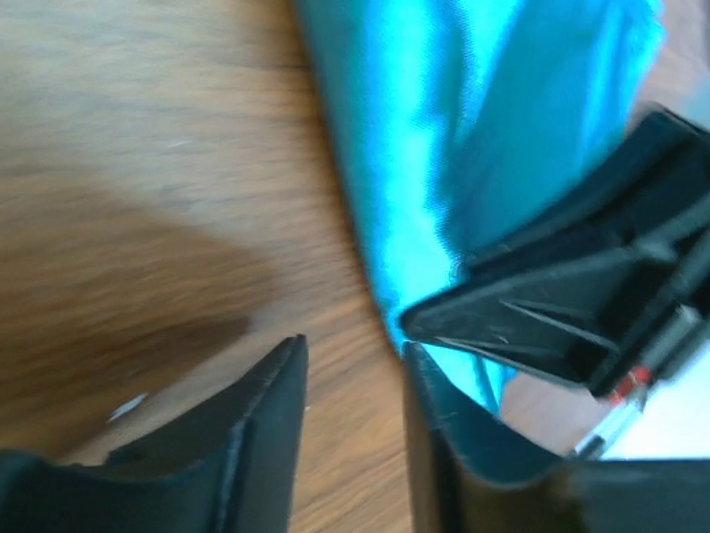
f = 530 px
Quick one: depth of pixel (441,132)? Answer in centimeters.
Answer: approx. 17.7 centimeters
Camera-to-pixel (367,57) range? Answer in centimeters.
Answer: approx. 14.3 centimeters
So how far away from us is pixel (539,396) in this picture? Answer in centimeters.
Answer: approx. 37.7 centimeters
